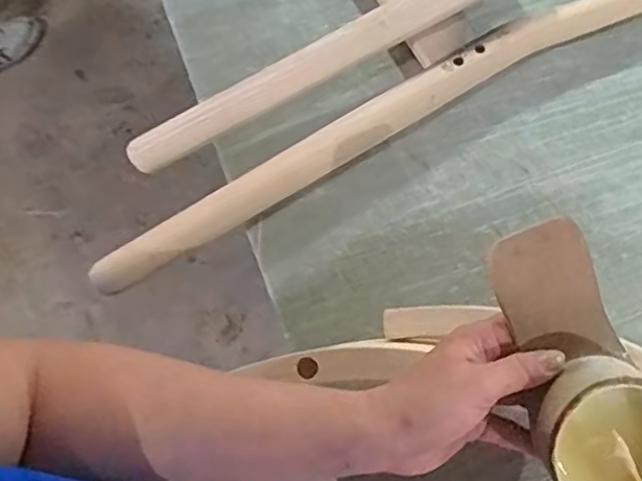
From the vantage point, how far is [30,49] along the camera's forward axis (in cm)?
164.2

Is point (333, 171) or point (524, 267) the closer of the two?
point (524, 267)

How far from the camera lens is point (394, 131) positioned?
0.58 m

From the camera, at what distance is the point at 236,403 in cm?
36.7

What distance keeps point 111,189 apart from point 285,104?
1.13 metres

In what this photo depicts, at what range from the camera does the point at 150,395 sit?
366 millimetres

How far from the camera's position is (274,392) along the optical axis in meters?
0.37

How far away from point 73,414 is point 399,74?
424 millimetres

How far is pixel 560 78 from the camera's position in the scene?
0.59 metres

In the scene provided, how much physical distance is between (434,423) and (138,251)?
12.02 inches

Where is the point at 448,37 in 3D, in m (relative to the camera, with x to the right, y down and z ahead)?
(0.125, -0.200, 0.602)

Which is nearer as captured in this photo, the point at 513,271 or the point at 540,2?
the point at 513,271

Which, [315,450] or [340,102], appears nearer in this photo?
[315,450]

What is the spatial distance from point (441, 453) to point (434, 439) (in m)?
0.03

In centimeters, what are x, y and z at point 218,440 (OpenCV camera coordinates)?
(-5.3, 10.9, 36.6)

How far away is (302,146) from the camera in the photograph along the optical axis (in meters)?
0.56

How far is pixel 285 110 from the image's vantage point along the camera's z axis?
601 millimetres

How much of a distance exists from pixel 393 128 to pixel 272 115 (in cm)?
11.1

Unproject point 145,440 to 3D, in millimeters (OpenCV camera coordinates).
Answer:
(-89, 106, 364)

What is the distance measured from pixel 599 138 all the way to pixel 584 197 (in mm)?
65

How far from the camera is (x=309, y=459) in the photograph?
14.34 inches
